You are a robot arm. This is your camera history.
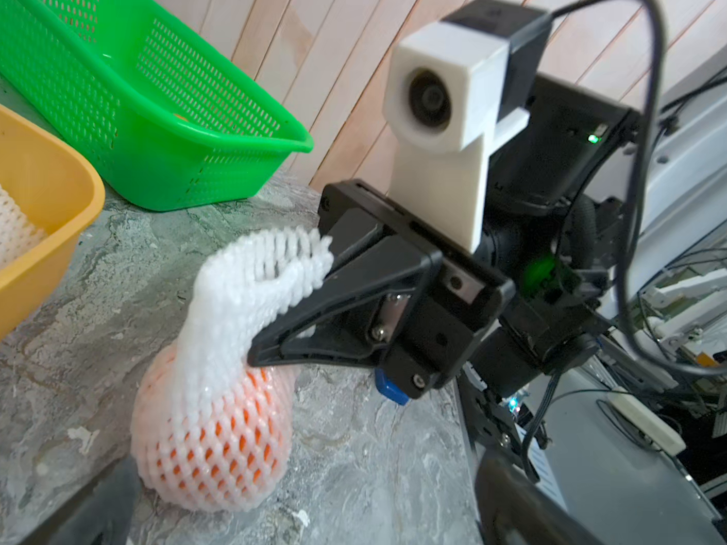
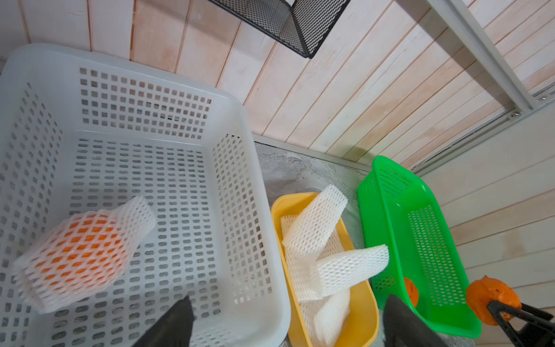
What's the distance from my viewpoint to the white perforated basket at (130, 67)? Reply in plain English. The depth of the white perforated basket at (130, 67) is 30.4 cm.
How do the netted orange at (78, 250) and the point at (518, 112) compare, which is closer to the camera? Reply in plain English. Comparing the netted orange at (78, 250) and the point at (518, 112), the smaller distance from the camera belongs to the netted orange at (78, 250).
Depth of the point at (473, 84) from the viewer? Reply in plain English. Looking through the camera, the point at (473, 84) is about 53.2 cm away.
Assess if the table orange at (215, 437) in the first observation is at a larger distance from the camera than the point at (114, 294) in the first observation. No
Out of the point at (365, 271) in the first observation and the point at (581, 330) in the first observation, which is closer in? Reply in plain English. The point at (365, 271) in the first observation and the point at (581, 330) in the first observation differ in depth, and the closer of them is the point at (365, 271) in the first observation.
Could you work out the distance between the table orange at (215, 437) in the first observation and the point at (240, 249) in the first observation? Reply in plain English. Straight-line distance, the table orange at (215, 437) in the first observation to the point at (240, 249) in the first observation: 6.6 cm.
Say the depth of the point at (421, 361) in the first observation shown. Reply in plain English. The point at (421, 361) in the first observation shown appears at a camera distance of 17.4 cm.
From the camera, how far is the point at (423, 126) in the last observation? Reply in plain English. The range from the camera to the point at (423, 126) in the last observation is 63.6 cm.
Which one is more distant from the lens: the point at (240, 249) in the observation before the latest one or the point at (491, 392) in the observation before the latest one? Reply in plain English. Of the point at (240, 249) in the observation before the latest one and the point at (491, 392) in the observation before the latest one, the camera is farther from the point at (491, 392) in the observation before the latest one.
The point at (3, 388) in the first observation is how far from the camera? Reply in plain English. The camera is separated from the point at (3, 388) in the first observation by 13.4 cm.
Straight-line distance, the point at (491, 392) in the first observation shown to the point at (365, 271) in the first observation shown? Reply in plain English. Going straight from the point at (491, 392) in the first observation shown to the point at (365, 271) in the first observation shown covers 33.8 cm.
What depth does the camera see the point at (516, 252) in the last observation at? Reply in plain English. Relative to the camera, the point at (516, 252) in the last observation sits at a depth of 58.6 cm.
